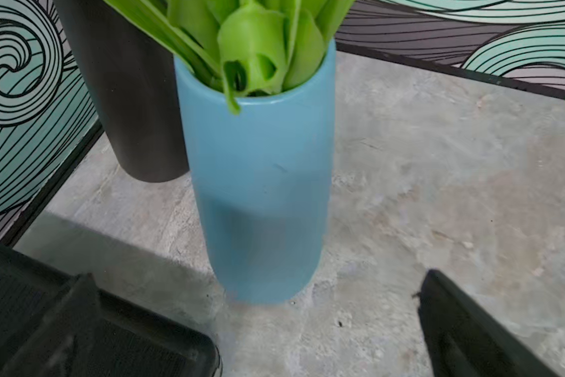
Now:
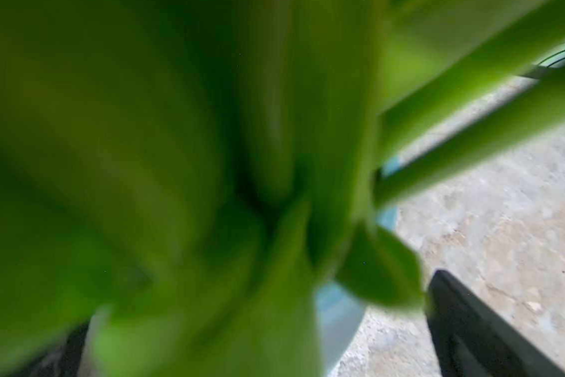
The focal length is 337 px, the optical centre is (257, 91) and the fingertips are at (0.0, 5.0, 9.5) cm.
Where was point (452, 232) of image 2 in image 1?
[407, 191]
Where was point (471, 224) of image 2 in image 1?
[422, 186]
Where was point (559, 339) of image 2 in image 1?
[485, 267]
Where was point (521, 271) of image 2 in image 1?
[459, 220]
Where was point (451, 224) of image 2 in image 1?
[406, 186]
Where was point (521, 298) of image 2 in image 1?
[458, 239]
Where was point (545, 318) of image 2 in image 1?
[476, 253]
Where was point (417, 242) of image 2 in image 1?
[378, 197]
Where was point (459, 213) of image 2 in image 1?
[412, 178]
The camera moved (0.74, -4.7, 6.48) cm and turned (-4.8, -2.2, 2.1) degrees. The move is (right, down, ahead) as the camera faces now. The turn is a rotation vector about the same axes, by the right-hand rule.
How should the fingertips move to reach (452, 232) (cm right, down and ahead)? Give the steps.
Same point in image 1: (407, 191)
Lens distortion: small
Without the rotation = (407, 191) rotated by (4.8, 2.2, -2.1) degrees = (423, 157)
Shift in y = 157 - 232 = -75 px
Pixels from centre = 157 - 91 = 66 px
Depth = (focal length · move down - pixels from centre · move ahead) / shift = (337 · (-4.7) - 66 · 6.48) / (-75) = (-1583.9 - 427.68) / (-75) = -2011.58 / (-75) = 26.8 cm
Right of the camera ≈ 15.6 cm
Down from the camera ≈ 10.5 cm
From the fingertips = (right, down, depth) - fingertips = (15.6, 10.5, 26.8) - (0.0, 5.0, 9.5) = (15.6, 5.5, 17.3) cm
Between the fingers? no
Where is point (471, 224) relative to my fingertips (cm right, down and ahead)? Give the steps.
Same point in image 1: (422, 186)
Lens distortion: small
Without the rotation = (422, 186) rotated by (4.8, 2.2, -2.1) degrees = (438, 151)
Shift in y = 151 - 224 = -73 px
Pixels from centre = 151 - 91 = 60 px
Depth = (focal length · move down - pixels from centre · move ahead) / shift = (337 · (-4.7) - 60 · 6.48) / (-73) = (-1583.9 - 388.8) / (-73) = -1972.7 / (-73) = 27.0 cm
Right of the camera ≈ 17.3 cm
Down from the camera ≈ 10.0 cm
From the fingertips = (right, down, depth) - fingertips = (17.3, 10.0, 27.0) - (0.0, 5.0, 9.5) = (17.3, 5.0, 17.5) cm
Between the fingers? no
